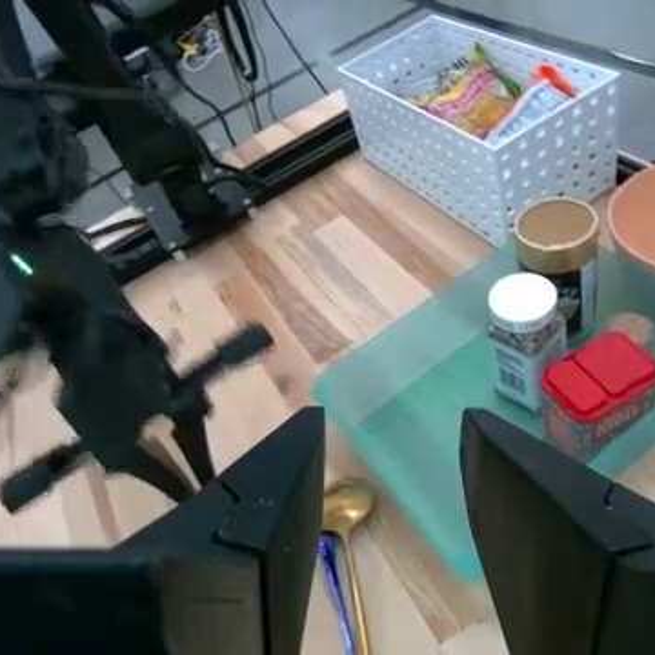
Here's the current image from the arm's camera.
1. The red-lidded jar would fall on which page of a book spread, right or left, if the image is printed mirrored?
Left
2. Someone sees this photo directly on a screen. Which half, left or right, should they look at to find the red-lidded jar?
Right
